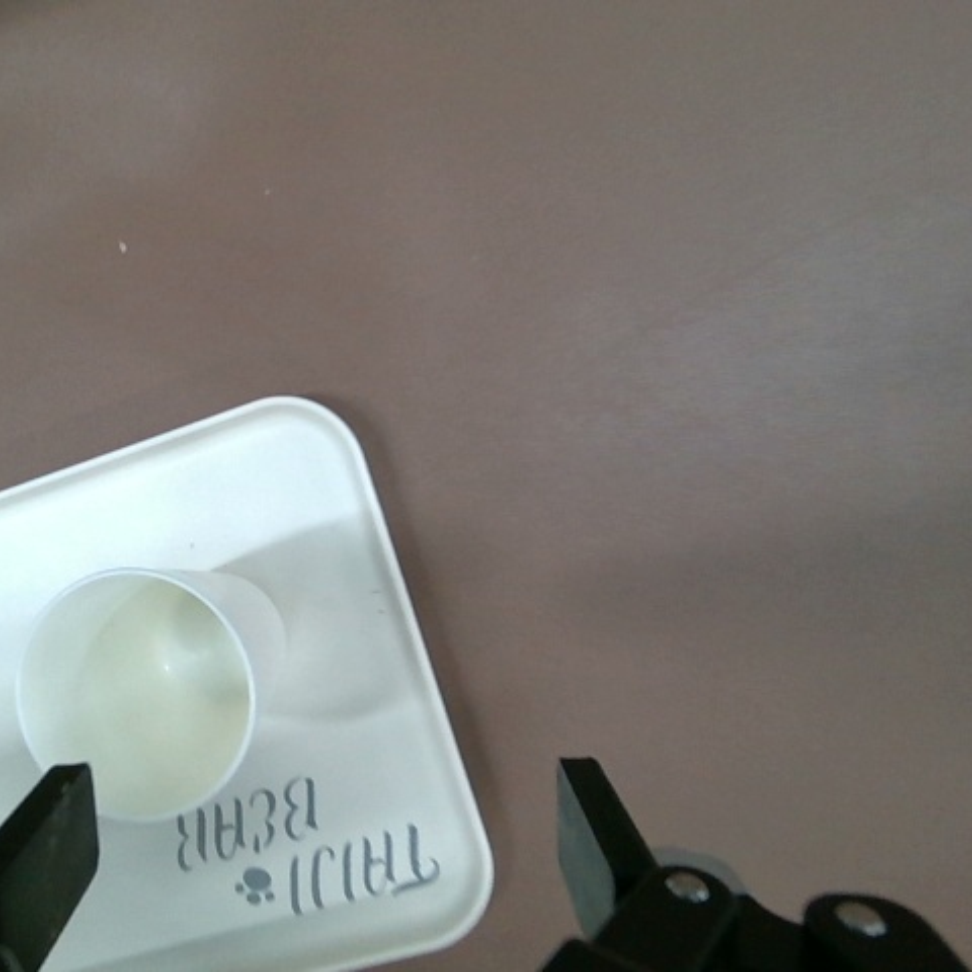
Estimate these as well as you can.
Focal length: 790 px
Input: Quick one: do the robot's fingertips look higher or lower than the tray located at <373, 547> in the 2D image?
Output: Lower.
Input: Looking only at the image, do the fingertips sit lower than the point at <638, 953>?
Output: No.
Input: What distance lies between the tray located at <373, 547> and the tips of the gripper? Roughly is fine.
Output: 6 in.
